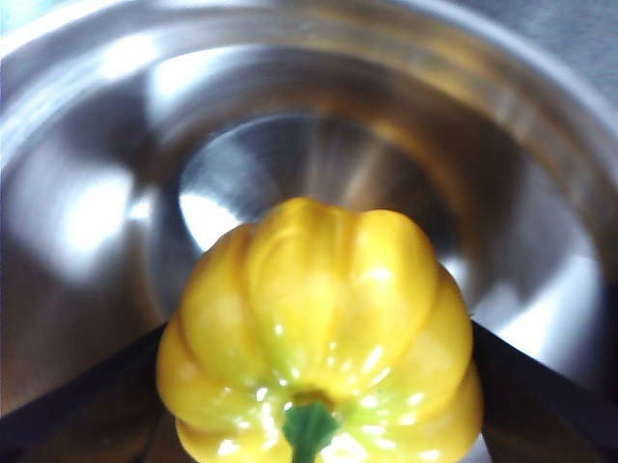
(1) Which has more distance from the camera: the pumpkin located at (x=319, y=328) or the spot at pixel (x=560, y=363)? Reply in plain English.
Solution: Of the two, the spot at pixel (x=560, y=363) and the pumpkin located at (x=319, y=328), the farther is the spot at pixel (x=560, y=363).
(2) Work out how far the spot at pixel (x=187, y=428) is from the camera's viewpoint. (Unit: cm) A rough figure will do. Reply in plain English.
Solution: From the lens, the spot at pixel (x=187, y=428) is about 9 cm away.
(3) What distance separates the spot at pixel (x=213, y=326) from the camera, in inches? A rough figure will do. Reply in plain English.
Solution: The estimated depth of the spot at pixel (x=213, y=326) from the camera is 4 in.
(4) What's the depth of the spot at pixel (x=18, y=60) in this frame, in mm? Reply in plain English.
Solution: The distance from the camera to the spot at pixel (x=18, y=60) is 127 mm.
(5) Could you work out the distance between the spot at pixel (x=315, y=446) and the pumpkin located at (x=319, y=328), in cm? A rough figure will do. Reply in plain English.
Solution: In the real scene, the spot at pixel (x=315, y=446) and the pumpkin located at (x=319, y=328) are separated by 2 cm, point to point.
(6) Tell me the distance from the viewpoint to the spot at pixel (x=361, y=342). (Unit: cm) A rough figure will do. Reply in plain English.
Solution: Measured from the camera, the spot at pixel (x=361, y=342) is 8 cm away.
